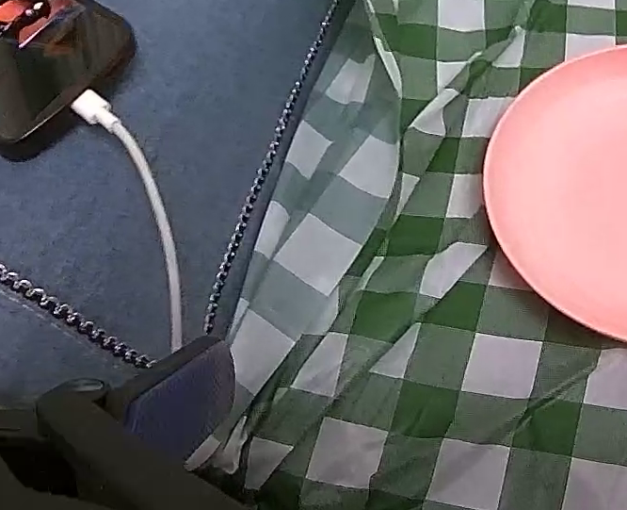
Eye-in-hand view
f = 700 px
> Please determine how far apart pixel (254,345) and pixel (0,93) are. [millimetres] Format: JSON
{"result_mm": 158}
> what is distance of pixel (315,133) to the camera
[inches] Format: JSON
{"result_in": 15.8}
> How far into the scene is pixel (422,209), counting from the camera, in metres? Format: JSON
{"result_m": 0.378}
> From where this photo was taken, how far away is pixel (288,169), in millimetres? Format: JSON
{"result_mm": 388}
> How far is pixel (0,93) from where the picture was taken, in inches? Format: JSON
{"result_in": 10.7}
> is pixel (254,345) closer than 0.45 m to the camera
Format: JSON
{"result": true}
